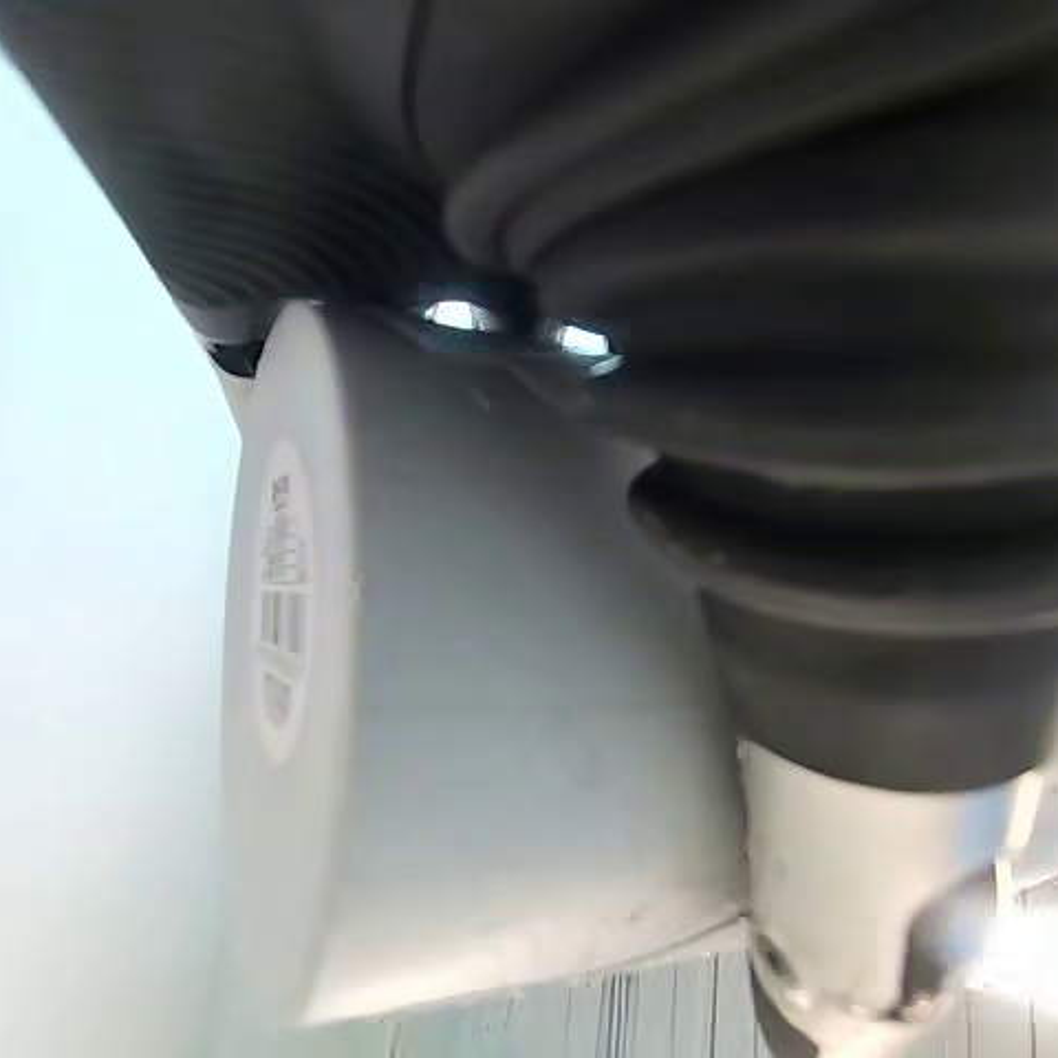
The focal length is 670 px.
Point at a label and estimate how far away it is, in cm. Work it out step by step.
Position in the image: (285, 627)
Opposite edges: (280, 761), (290, 444)
Apparent size = √((290 − 280)² + (761 − 444)²) = 317 px
Real size ≈ 3.7 cm
Distance from the camera = focal length × real size / apparent size = 670 × 3.7 / 317 = 7.8 cm
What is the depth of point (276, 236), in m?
0.075
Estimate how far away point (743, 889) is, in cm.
7.8
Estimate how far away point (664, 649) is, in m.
0.074
